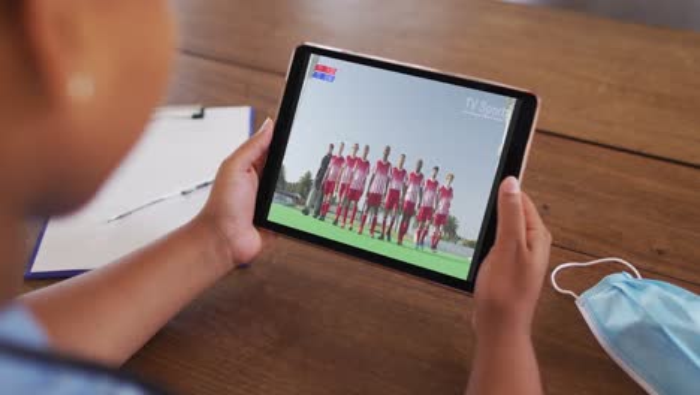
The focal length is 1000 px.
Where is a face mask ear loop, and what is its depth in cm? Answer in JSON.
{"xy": [582, 265], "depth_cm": 99.5}
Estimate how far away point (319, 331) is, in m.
0.959
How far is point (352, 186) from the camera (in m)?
0.995
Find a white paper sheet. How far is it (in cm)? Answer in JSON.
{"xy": [141, 186], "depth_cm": 110.5}
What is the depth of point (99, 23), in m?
0.637
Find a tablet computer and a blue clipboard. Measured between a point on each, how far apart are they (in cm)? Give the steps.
Tablet computer: pixel (392, 162), depth ≈ 98.5 cm
Blue clipboard: pixel (45, 223), depth ≈ 105.9 cm
Gap in the image plane ≈ 37.1 cm
Depth gap = 105.9 - 98.5 = 7.4 cm
Straight-line distance = sqrt(gap in the image plane^2 + depth gap^2) = sqrt(37.1^2 + 7.4^2) = 37.8 cm
